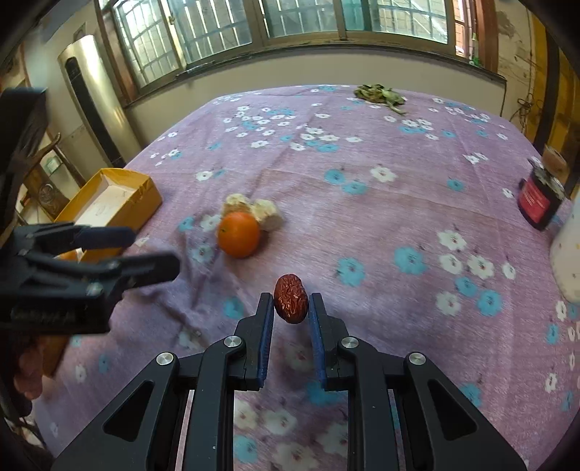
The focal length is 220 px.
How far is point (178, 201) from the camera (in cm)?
25.2
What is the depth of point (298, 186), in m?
0.218
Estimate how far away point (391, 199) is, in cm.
18.9
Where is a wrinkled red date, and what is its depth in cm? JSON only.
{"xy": [290, 303], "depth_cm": 11.8}
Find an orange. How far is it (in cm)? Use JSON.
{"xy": [239, 234], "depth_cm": 15.9}
